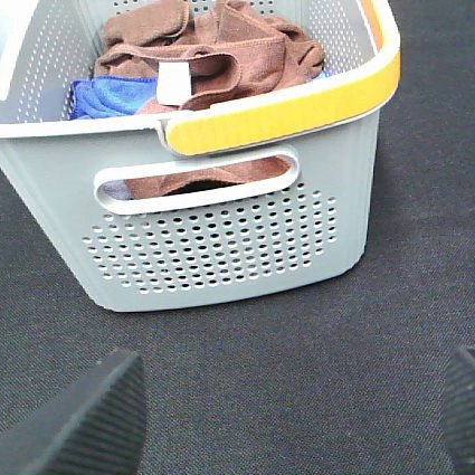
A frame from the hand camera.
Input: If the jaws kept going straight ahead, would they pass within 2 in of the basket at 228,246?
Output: no
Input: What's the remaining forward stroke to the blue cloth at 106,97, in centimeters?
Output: 41.1 cm
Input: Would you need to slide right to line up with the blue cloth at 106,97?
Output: no
